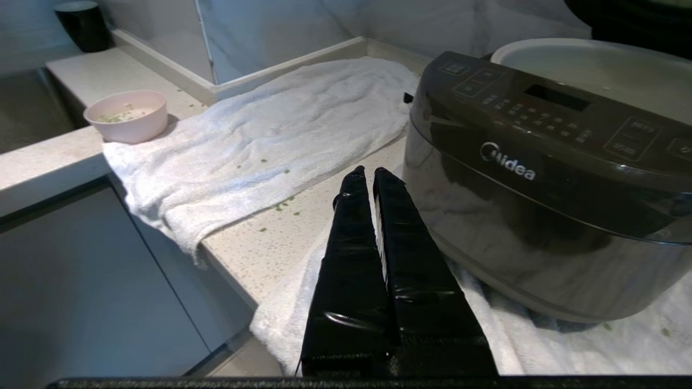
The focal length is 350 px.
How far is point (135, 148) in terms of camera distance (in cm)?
52.3

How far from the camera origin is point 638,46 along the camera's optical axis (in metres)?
0.396

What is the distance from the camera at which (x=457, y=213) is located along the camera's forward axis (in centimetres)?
29.5

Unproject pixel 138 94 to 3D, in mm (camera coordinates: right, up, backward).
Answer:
(-358, 180, -593)

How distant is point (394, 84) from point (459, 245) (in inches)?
18.57

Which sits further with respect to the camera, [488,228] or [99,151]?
[99,151]

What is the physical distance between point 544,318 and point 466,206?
5.53 inches

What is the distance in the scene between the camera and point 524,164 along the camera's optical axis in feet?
0.738

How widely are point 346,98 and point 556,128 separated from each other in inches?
19.01

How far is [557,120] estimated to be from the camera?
225mm

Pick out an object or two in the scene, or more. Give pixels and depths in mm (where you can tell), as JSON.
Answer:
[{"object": "bowl", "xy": [128, 114]}, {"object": "rice cooker", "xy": [540, 184], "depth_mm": 223}, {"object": "towel", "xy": [259, 140], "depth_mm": 551}]

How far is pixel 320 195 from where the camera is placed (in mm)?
463

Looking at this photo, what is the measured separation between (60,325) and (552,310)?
31.43 inches

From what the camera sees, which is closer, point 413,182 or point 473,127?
point 473,127

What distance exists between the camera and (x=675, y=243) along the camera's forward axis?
8.16 inches

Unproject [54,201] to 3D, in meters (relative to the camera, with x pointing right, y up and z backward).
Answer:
(-0.447, -0.005, -0.528)

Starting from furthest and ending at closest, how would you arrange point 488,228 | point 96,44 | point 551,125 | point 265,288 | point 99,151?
point 96,44, point 99,151, point 265,288, point 488,228, point 551,125

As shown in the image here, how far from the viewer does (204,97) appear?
635mm
